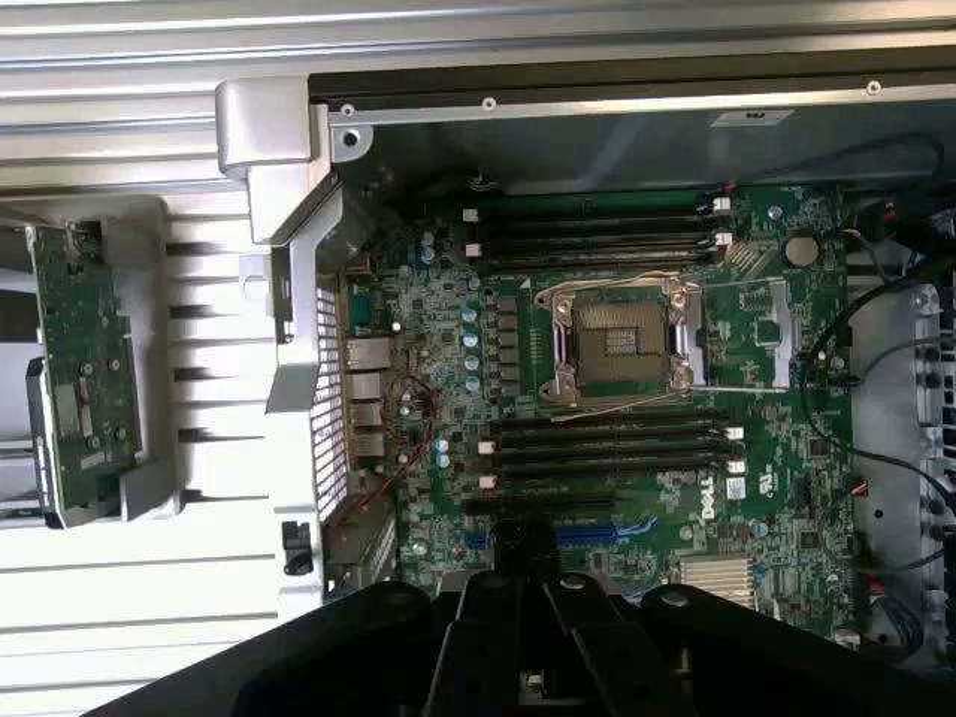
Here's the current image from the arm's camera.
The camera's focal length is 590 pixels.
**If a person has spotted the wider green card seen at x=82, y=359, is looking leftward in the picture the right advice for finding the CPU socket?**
No

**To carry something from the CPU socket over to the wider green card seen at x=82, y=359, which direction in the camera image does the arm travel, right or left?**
Left

